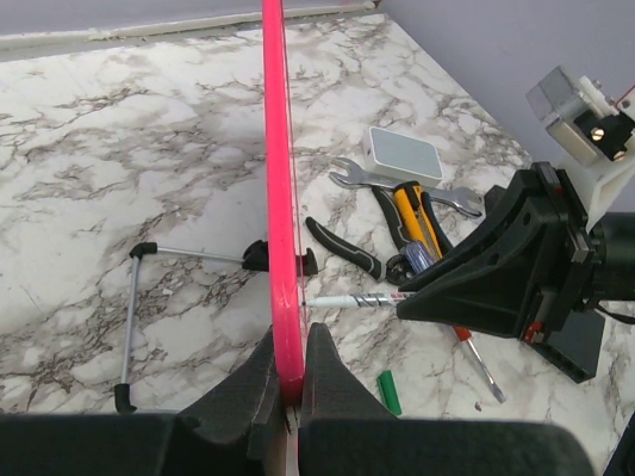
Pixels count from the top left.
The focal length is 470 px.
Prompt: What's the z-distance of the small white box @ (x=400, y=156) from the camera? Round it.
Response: approximately 60 cm

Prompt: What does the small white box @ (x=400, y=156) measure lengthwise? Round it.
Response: approximately 11 cm

